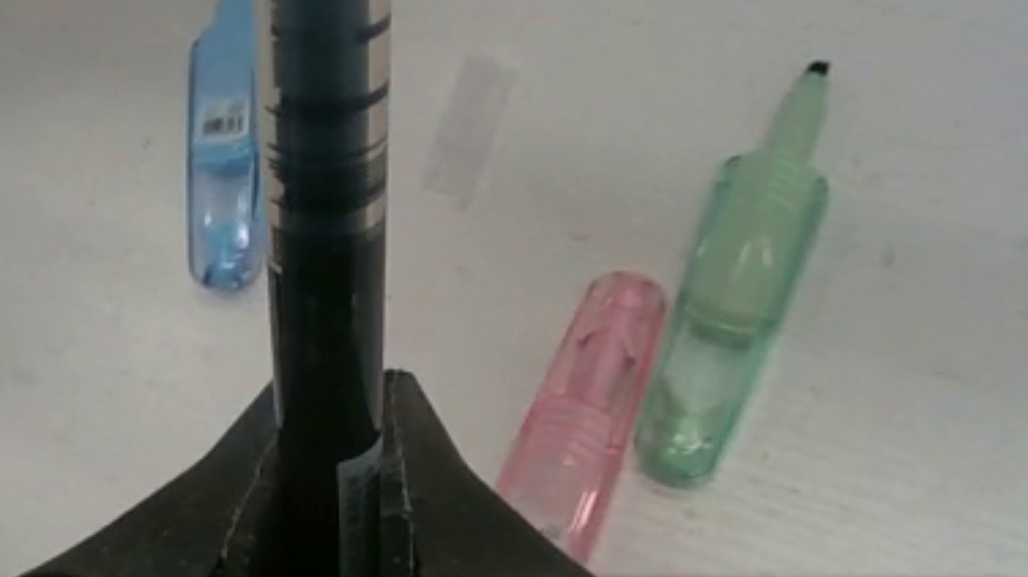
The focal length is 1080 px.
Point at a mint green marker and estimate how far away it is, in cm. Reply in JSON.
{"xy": [769, 195], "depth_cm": 26.6}
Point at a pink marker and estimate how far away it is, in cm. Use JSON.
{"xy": [564, 466], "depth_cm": 25.7}
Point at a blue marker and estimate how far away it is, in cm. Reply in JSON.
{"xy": [222, 195], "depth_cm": 31.4}
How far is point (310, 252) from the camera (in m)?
0.083
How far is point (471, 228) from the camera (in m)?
0.299
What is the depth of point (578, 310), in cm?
27.6
